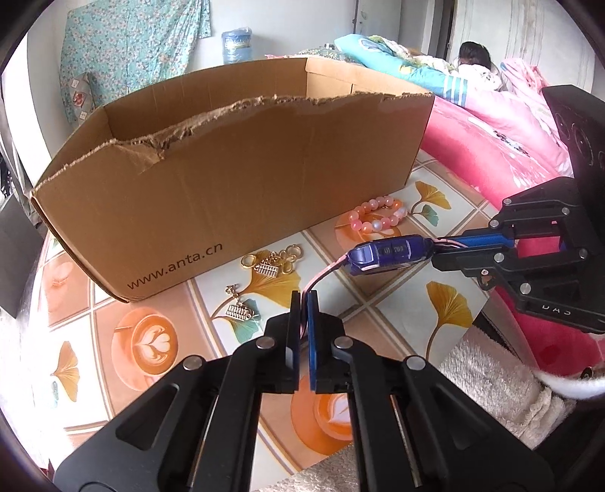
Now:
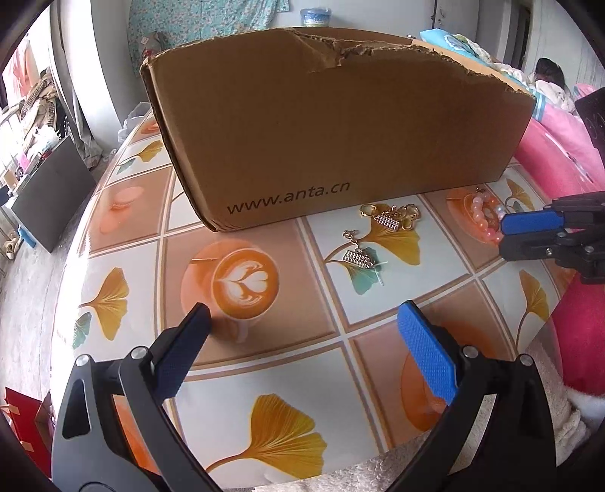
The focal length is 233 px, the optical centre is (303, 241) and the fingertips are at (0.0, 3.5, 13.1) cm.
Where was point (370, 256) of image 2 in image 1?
[250, 307]
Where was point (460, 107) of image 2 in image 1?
[320, 136]
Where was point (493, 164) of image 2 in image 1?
[392, 174]
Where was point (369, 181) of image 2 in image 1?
[240, 235]
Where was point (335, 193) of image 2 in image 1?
[211, 255]
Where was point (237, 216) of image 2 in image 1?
[138, 289]
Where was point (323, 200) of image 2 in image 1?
[204, 262]
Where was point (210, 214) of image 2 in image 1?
[117, 292]
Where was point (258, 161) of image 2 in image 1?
[132, 246]
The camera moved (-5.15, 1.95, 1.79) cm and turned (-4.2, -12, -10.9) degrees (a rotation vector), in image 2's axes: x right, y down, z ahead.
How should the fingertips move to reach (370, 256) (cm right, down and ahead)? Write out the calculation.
Match in image 1: (250, 307)
Lens distortion: small
Without the rotation = (250, 307) rotated by (4.2, 12, 10.9) degrees = (291, 281)
Shift in x = 291 - 370 = -79 px
Pixels from centre = 291 - 303 = -12 px
Depth = (focal length * move right - pixels from centre * move ahead) / shift = (233 * (-5.15) - (-12) * 1.79) / (-79) = (-1199.95 - (-21.48)) / (-79) = -1178.47 / (-79) = 14.9 cm
Right of the camera = (x - centre x) * depth / focal length = (370 - 303) * 14.9 / 233 = 4.3 cm
Down from the camera = (y - centre y) * depth / focal length = (256 - 241) * 14.9 / 233 = 1.0 cm
Offset = (right, down, depth) - fingertips = (4.3, 1.0, 14.9) - (0.0, 3.5, 13.1) = (4.3, -2.5, 1.8) cm
Would closing now pinch that exact spot? no
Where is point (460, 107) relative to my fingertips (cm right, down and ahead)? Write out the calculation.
Match in image 1: (320, 136)
Lens distortion: too large to triangulate
Depth by eye: about 11.3 cm
Right of the camera: about 10.8 cm
Down from the camera: about -9.2 cm
Offset = (right, down, depth) - fingertips = (10.8, -9.2, 11.3) - (0.0, 3.5, 13.1) = (10.8, -12.7, -1.8) cm
Would closing now pinch that exact spot? no
